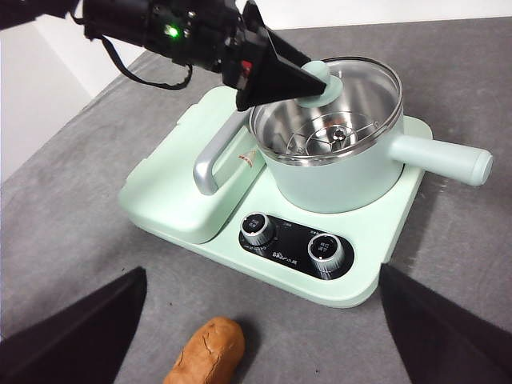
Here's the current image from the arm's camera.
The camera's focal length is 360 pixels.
The gripper's remaining advance to be level with the flat green griddle at pixel 172,188 is thirty-two centimetres.
To point right at the orange-brown potato at pixel 206,352, I need to shift five centimetres left and twenty centimetres down.
Along the gripper's pointing direction, the orange-brown potato at pixel 206,352 lies ahead of the fingertips by sixteen centimetres.
Measured at the fingertips, my distance to the small steamer at pixel 336,180 is twenty-four centimetres.
From the hand's current position, the flat green griddle at pixel 172,188 is to the left.
